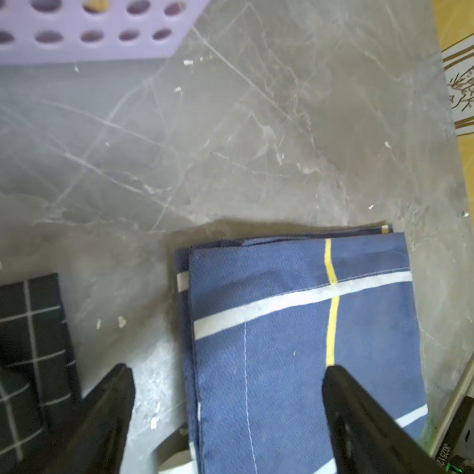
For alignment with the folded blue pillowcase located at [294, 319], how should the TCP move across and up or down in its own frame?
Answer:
Right: 4.3 centimetres, then down: 3.1 centimetres.
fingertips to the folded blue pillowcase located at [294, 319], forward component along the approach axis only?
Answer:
About 5.9 centimetres.
